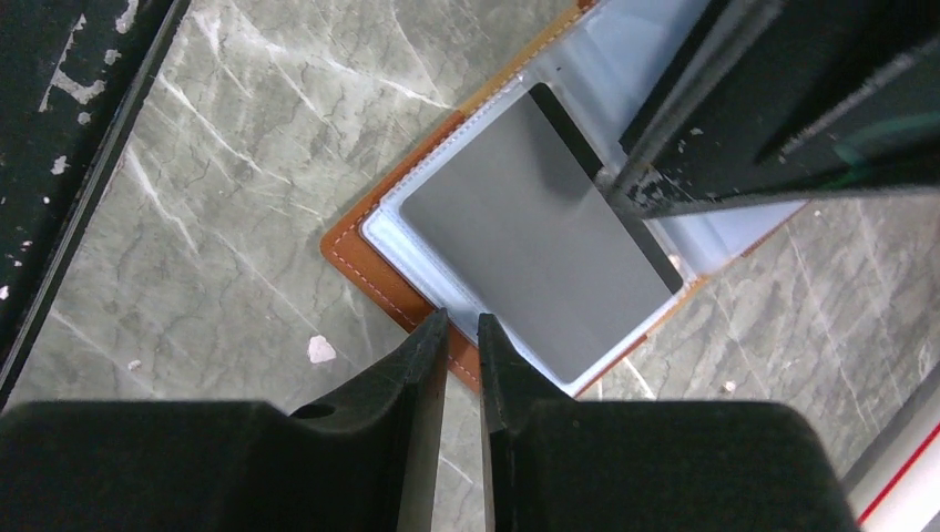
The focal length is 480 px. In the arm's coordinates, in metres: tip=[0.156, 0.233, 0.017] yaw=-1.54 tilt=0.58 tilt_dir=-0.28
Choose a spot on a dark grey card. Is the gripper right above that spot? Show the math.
Dark grey card: at (510, 215)
Where the gripper would land: (456, 313)
Offset right in the picture ≈ 0.017 m
Offset up in the picture ≈ 0.032 m
Picture right, in the arm's axes = (cos(yaw), sin(yaw)) = (cos(-1.54), sin(-1.54)) = (0.031, -1.000)
Picture up, in the arm's axes = (-sin(yaw), cos(yaw)) = (1.000, 0.031)
Move = offset right * picture right + offset up * picture up = 0.017 * (0.031, -1.000) + 0.032 * (1.000, 0.031) = (0.033, -0.016) m
Goal = tip + move = (0.156, 0.233) + (0.033, -0.016) = (0.189, 0.217) m
Length of the move = sqrt(0.033^2 + (-0.016)^2) = 0.037 m
Lined up (within 0.02 m)? 0.037 >= 0.02, so no
